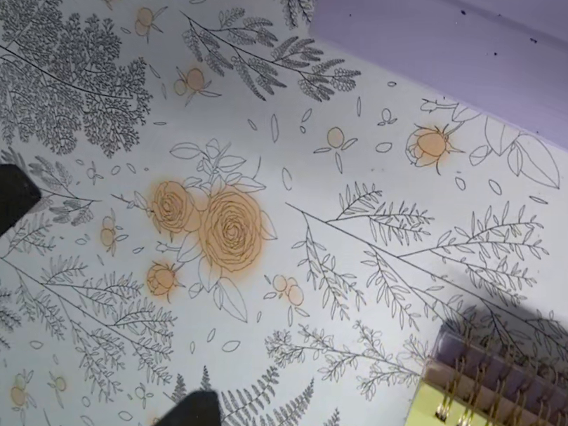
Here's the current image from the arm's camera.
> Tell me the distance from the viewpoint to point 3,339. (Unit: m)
0.396m
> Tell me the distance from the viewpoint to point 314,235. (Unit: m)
0.245m
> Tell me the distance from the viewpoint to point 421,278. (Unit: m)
0.214m
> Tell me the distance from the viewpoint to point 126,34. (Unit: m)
0.303m
